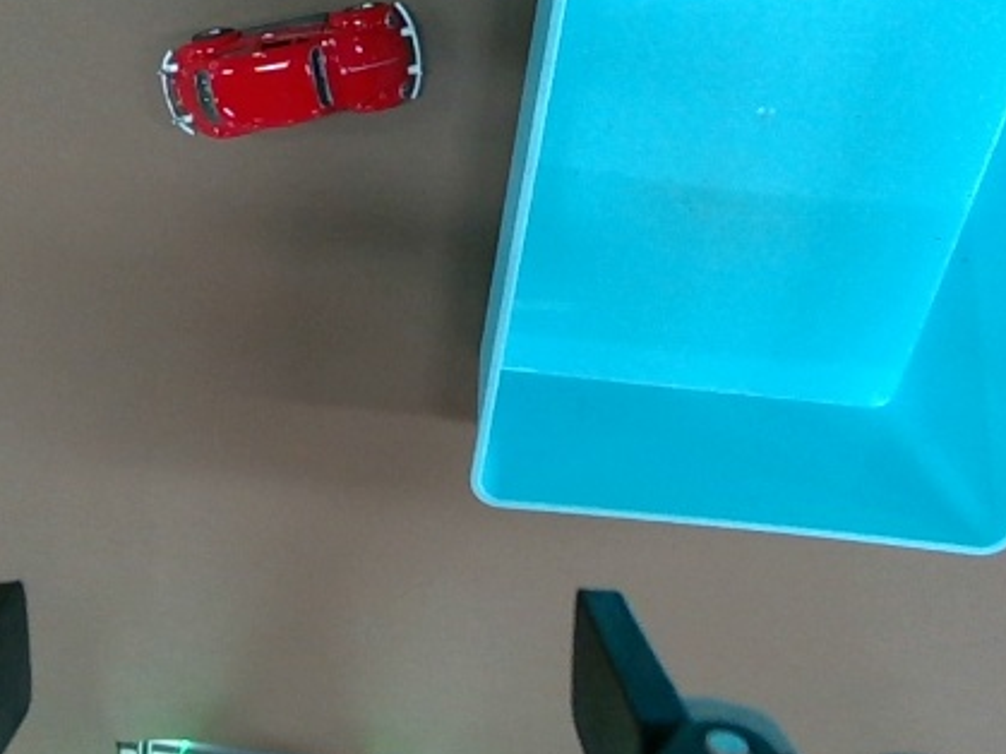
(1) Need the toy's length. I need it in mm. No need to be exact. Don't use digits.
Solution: One hundred twenty millimetres
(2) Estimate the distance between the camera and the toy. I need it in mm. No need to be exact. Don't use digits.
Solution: Four hundred millimetres
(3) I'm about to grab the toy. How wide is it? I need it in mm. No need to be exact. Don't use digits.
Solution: Forty-three millimetres
